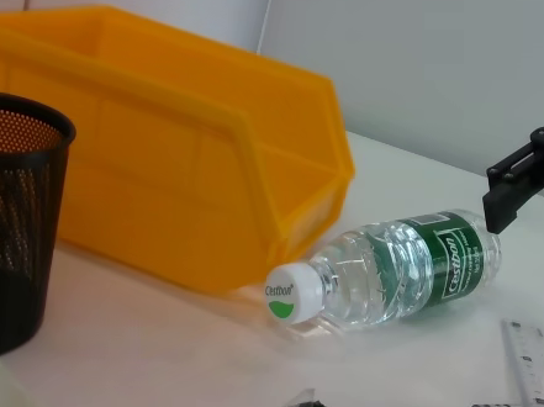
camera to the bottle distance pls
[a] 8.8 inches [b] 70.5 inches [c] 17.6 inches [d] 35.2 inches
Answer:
c
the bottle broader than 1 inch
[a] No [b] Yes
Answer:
b
